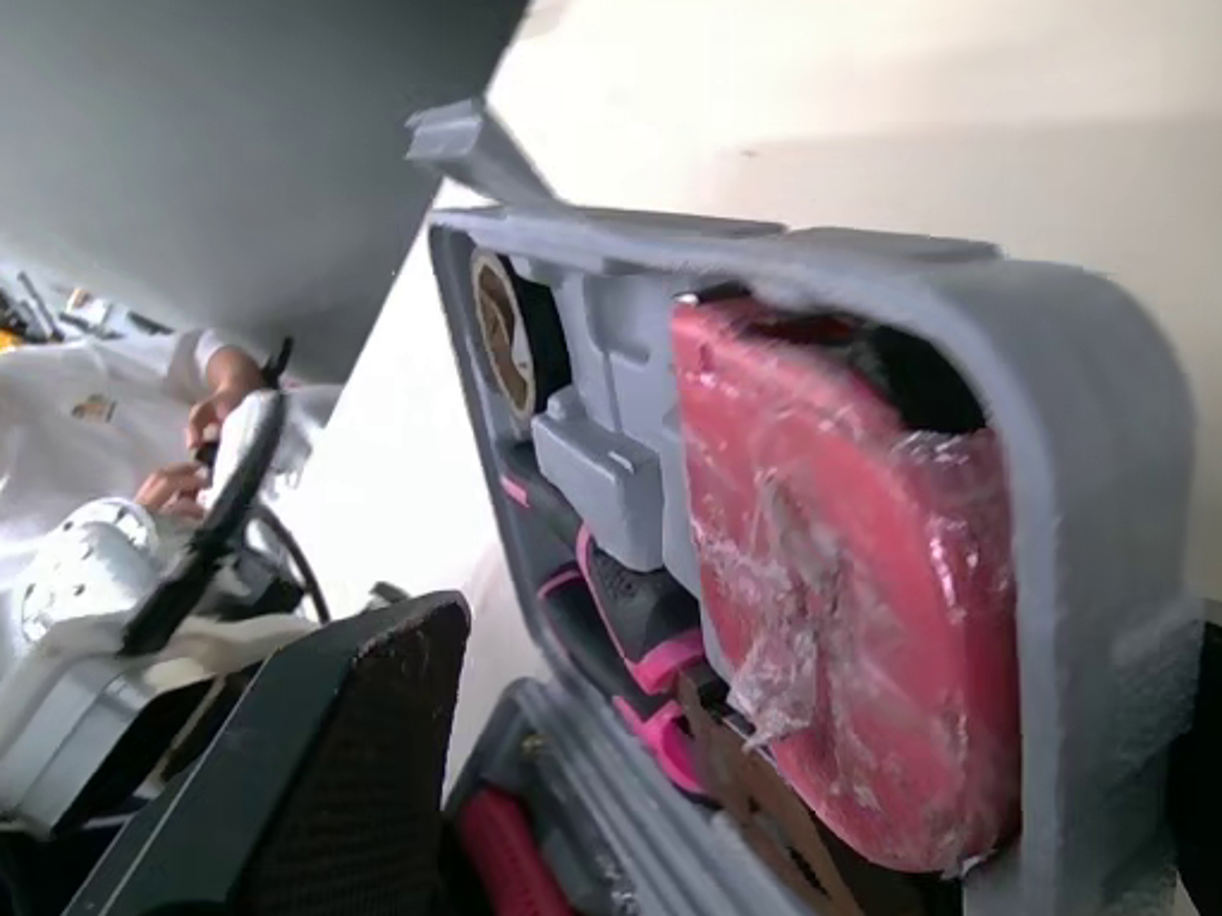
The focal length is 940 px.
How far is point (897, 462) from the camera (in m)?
0.07
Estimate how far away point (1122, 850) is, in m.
0.08
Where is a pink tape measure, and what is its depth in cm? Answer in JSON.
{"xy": [857, 591], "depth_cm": 7.8}
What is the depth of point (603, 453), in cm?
15.3
